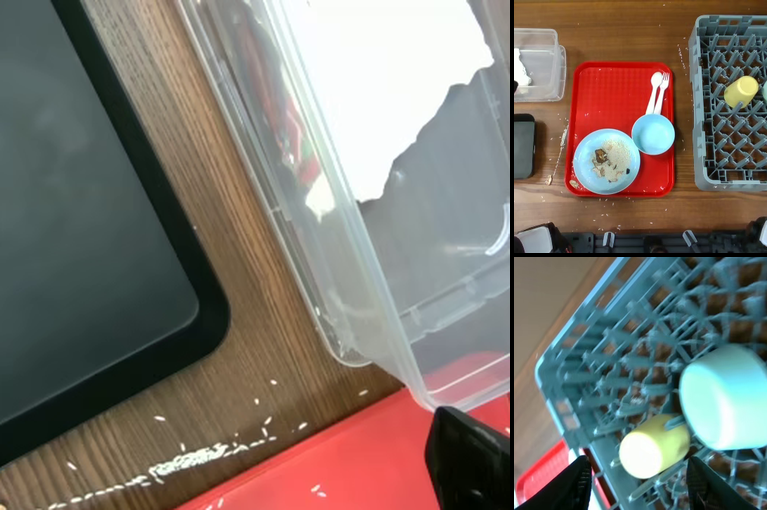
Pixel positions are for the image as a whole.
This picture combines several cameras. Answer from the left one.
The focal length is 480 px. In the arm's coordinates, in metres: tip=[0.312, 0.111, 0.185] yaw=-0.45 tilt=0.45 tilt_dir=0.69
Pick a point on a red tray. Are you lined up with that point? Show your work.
Red tray: at (361, 475)
Going straight down, the gripper lands at: (134, 303)
Error right in the picture ≈ 0.156 m
Error up in the picture ≈ -0.123 m
Picture right, in the arm's axes = (cos(yaw), sin(yaw)) = (cos(-0.45), sin(-0.45)) = (0.900, -0.435)
Picture up, in the arm's axes = (-sin(yaw), cos(yaw)) = (0.435, 0.900)
Move = error right × picture right + error up × picture up = 0.156 × (0.900, -0.435) + (-0.123) × (0.435, 0.900) = (0.087, -0.179) m
Target = tip + move = (0.312, 0.111) + (0.087, -0.179) = (0.399, -0.068) m
Distance to move = √(0.087² + (-0.179)²) = 0.199 m
Lined up (within 0.02 m)? 0.199 ≥ 0.02, so no
